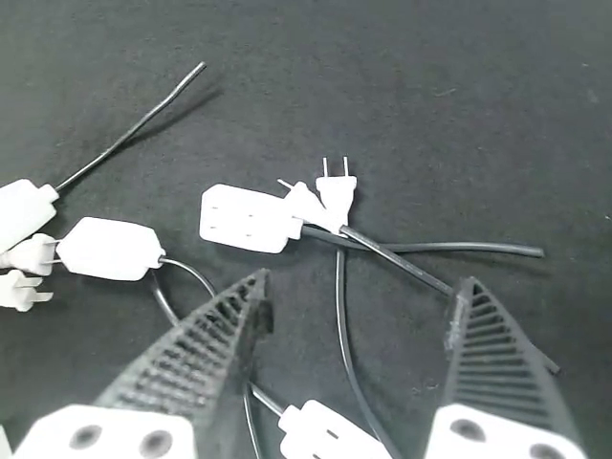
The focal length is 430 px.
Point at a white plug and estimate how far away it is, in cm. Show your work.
Location: (32, 255)
Opposite edges: (24, 270), (30, 238)
Apparent span = sqrt((30 - 24)**2 + (270 - 238)**2) = 33 px
Physical span ~ 1.9 cm
Distance = focal length * physical span / apparent span = 430 * 1.9 / 33 = 24.8 cm
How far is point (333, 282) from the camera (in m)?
0.242
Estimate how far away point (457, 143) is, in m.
0.268
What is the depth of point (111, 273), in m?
0.237
